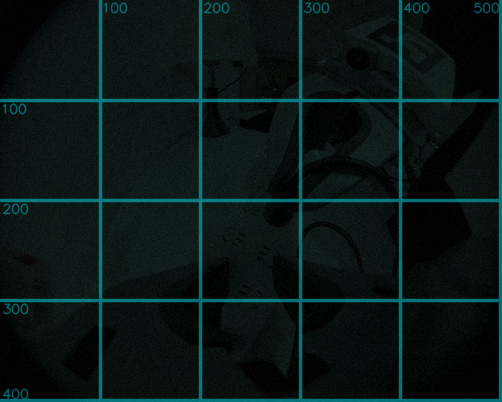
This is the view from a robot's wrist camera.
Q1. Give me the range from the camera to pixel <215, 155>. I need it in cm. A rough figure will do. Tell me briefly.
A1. Roughly 26 centimetres.

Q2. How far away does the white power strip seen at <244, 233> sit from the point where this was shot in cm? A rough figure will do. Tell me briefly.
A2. About 12 centimetres.

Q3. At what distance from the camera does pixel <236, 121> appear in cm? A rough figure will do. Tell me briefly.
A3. Looks like 41 centimetres.

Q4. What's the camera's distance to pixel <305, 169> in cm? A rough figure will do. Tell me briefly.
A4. Its depth is about 8 centimetres.

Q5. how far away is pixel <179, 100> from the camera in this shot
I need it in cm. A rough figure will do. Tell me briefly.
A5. 24 centimetres or so.

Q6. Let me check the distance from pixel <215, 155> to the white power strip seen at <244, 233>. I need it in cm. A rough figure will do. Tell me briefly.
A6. The distance is about 21 centimetres.

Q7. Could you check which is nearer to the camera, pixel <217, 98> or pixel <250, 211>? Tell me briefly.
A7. It's pixel <250, 211>.

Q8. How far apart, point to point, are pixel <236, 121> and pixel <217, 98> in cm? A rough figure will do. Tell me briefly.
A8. The distance is about 16 centimetres.

